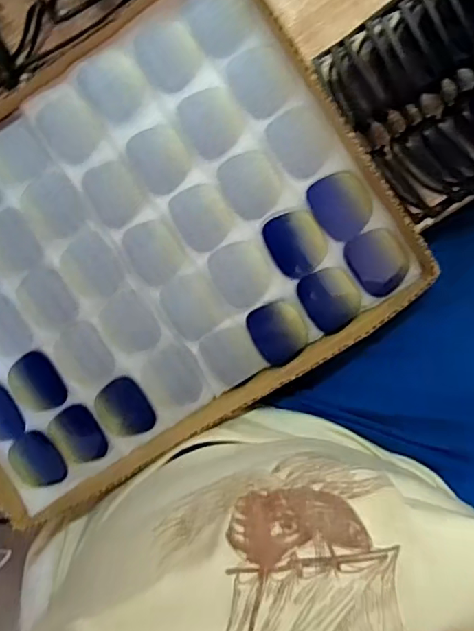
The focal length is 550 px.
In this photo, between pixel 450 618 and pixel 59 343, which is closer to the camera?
pixel 450 618

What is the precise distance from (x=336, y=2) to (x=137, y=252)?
0.825 feet

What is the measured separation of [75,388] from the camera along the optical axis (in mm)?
456

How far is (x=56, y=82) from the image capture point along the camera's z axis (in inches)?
15.00

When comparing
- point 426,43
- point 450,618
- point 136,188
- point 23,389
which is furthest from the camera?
point 23,389

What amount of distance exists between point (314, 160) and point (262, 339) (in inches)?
5.70

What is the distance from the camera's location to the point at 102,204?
0.42 meters

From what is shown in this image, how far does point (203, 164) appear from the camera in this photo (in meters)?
0.40

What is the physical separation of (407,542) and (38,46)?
1.399 feet

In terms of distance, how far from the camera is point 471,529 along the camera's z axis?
32.2cm

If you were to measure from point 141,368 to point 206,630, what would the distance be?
199 millimetres

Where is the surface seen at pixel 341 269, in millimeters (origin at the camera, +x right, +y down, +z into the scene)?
(77, -42, 426)

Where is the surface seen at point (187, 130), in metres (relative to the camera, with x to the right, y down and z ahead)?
(-0.039, -0.145, 0.395)

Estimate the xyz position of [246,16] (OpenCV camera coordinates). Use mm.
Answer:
(5, -223, 371)

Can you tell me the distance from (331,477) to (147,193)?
9.30 inches

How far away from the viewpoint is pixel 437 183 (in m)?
0.40

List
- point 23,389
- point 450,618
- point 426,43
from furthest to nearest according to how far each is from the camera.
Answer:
point 23,389, point 426,43, point 450,618

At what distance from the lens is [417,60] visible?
36.8 cm

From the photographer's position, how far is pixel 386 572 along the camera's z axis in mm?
320

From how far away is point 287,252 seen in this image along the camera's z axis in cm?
42.2

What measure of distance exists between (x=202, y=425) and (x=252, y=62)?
0.28m

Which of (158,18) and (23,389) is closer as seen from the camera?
(158,18)

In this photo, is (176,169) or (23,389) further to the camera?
(23,389)
